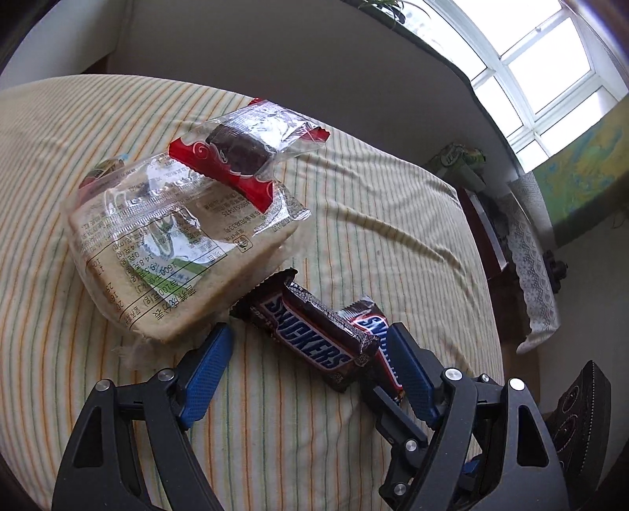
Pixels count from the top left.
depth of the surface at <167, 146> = 5.4 in.
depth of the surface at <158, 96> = 5.8 in.
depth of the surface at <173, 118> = 5.8 in.
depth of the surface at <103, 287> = 2.5 in.
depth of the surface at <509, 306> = 37.6 in.
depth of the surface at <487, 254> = 24.3 in.
